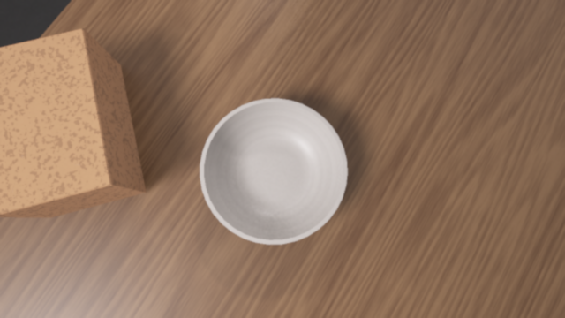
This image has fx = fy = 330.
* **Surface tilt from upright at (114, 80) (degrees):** 0°
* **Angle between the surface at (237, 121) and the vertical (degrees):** 30°
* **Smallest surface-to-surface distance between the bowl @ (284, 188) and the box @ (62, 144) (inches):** 2.0 in
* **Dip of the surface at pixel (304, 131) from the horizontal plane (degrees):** 46°
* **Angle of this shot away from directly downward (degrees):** 11°
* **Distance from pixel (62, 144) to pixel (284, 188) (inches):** 6.3 in
